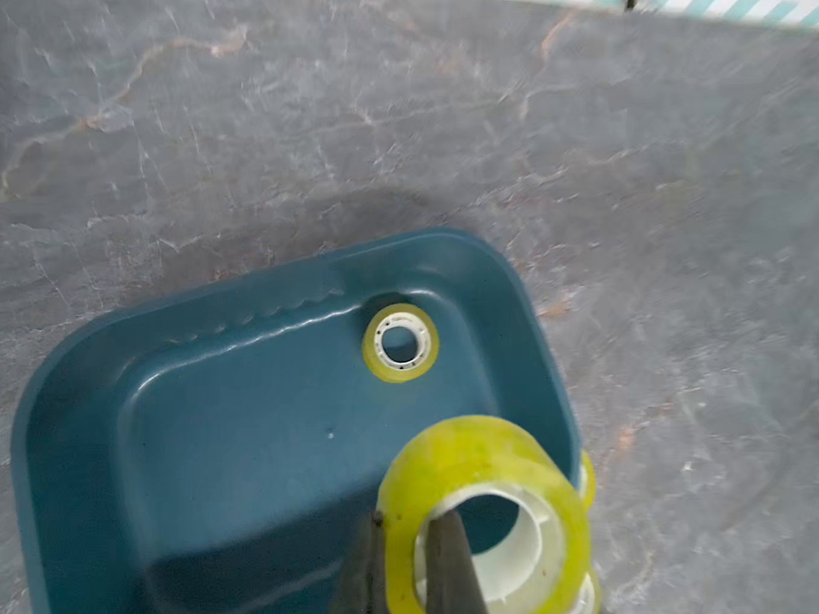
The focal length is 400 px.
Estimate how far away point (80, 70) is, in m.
0.269
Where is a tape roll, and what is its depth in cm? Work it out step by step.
Location: (405, 316)
Edges: (400, 303), (400, 382)
Size in pixels = 382 - 303 = 79 px
Actual size ~ 4.7 cm
Depth = focal length * actual size / size in pixels = 400 * 4.7 / 79 = 23.8 cm
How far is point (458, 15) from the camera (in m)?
0.354
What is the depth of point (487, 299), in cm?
25.6
